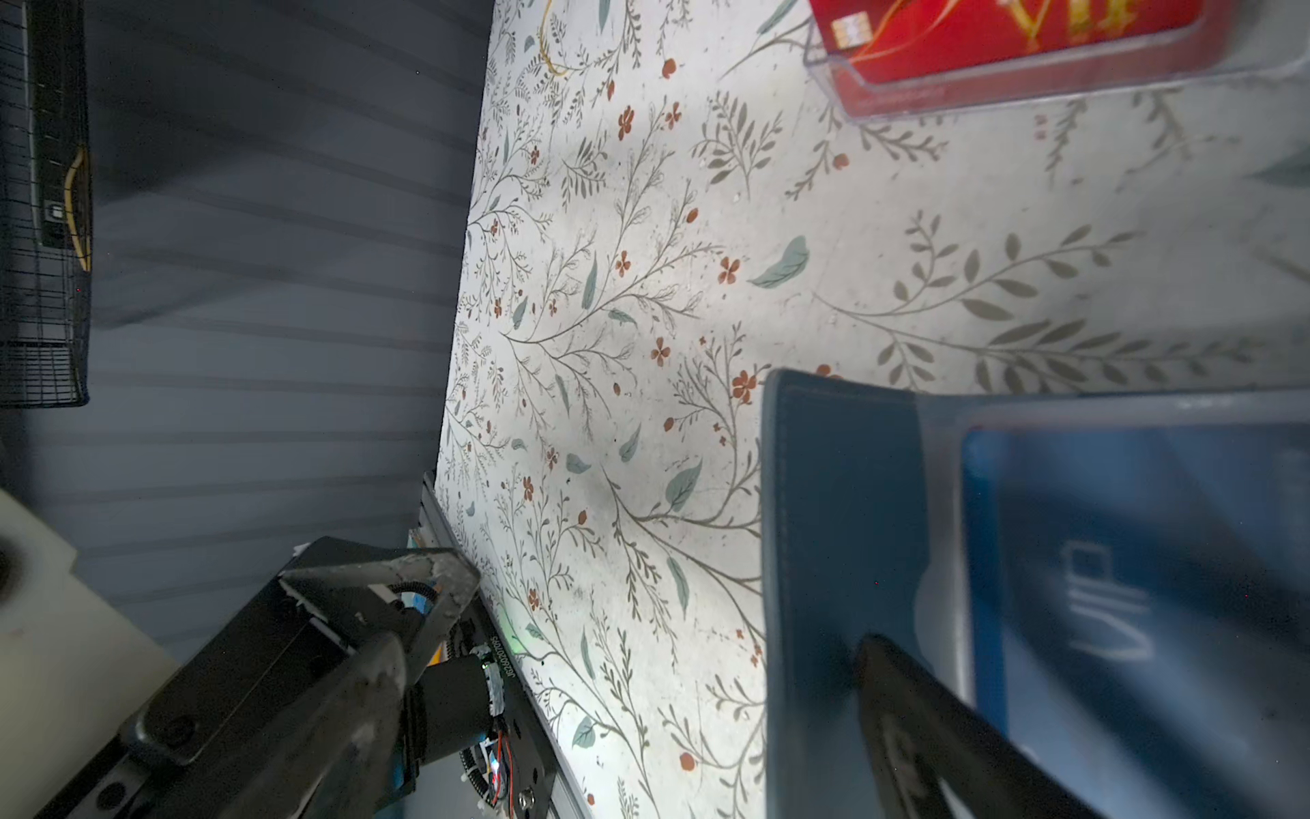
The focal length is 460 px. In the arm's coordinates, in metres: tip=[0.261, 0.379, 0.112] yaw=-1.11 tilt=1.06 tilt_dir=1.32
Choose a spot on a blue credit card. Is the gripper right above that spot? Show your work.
Blue credit card: pixel (1139, 536)
Where the gripper would land: (864, 584)
Gap right in the image ≈ 0.067 m
Gap up in the image ≈ 0.023 m
Image right, in the arm's axes = (cos(yaw), sin(yaw)) = (cos(-1.11), sin(-1.11)) = (0.445, -0.896)
Image up, in the arm's axes = (-sin(yaw), cos(yaw)) = (0.896, 0.445)
Move = gap right × image right + gap up × image up = 0.067 × (0.445, -0.896) + 0.023 × (0.896, 0.445) = (0.050, -0.050) m
Goal = tip + move = (0.261, 0.379) + (0.050, -0.050) = (0.311, 0.329) m
Distance to move = √(0.050² + (-0.050)²) = 0.071 m
Lined up (within 0.02 m)? 0.071 ≥ 0.02, so no
